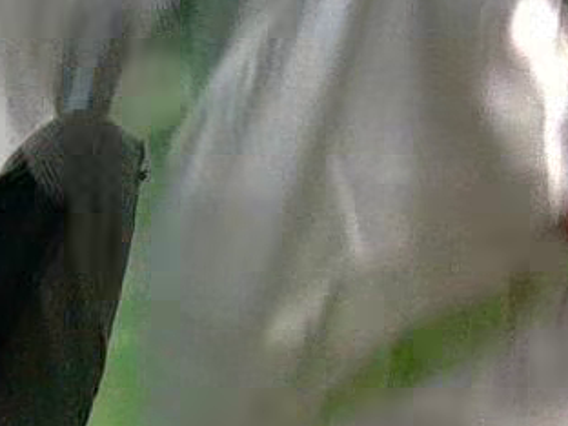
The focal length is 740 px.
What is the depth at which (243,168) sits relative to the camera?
27.7 centimetres

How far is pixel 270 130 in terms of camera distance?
0.857 feet

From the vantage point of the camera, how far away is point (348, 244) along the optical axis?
0.750 feet

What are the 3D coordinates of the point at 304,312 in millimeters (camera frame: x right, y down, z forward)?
(7, 32, 250)

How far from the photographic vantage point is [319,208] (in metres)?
0.242

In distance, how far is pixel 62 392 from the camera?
77mm

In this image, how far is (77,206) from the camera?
76 mm

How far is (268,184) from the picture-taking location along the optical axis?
0.874 ft

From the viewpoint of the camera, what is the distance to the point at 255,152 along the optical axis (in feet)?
0.884

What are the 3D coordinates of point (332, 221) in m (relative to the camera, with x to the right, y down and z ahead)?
(0.015, 0.002, 0.237)

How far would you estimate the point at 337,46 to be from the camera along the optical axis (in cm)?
22.9
